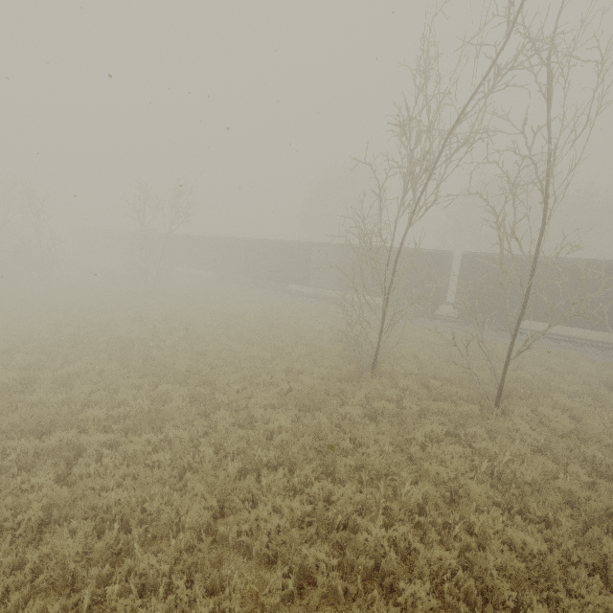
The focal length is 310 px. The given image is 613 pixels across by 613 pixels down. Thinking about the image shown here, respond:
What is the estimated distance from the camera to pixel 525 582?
4.57 meters

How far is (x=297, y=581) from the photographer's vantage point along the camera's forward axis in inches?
184

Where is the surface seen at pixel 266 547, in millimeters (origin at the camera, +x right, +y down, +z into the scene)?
(-671, 4068, 5176)

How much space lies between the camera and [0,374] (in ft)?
30.4

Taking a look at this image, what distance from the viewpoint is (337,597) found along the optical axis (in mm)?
4590

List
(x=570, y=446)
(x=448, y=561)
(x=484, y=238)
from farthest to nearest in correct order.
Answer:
(x=484, y=238) > (x=570, y=446) > (x=448, y=561)

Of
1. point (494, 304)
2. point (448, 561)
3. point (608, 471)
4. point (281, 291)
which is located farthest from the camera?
point (281, 291)

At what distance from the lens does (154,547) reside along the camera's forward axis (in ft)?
16.3

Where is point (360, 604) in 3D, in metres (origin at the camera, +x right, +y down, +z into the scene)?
(0.76, 4.19, 4.30)

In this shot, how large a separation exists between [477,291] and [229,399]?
1758 centimetres

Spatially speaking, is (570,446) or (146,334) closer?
(570,446)

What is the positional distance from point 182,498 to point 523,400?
11.3m

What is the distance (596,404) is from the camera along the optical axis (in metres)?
11.0

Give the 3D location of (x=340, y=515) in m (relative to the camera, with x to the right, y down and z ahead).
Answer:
(0.62, 3.79, 5.55)

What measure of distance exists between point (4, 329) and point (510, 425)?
21.2 metres

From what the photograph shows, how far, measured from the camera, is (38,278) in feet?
93.0

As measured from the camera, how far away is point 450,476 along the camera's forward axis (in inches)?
260

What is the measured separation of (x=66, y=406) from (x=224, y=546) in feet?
20.4

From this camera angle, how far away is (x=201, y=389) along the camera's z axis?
9.45m

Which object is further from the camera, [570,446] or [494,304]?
[494,304]

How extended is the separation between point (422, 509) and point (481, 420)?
4.69 m

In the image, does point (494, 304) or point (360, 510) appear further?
point (494, 304)
